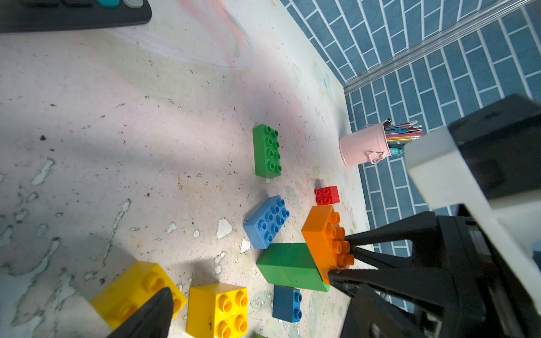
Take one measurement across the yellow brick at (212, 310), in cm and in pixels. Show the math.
Real size ≈ 4.8 cm
Edge pixels: (188, 310), (247, 310)
Size in pixels = 247 − 188 = 59 px
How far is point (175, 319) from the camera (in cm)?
14.7
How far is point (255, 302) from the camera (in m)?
0.211
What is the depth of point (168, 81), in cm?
18.1
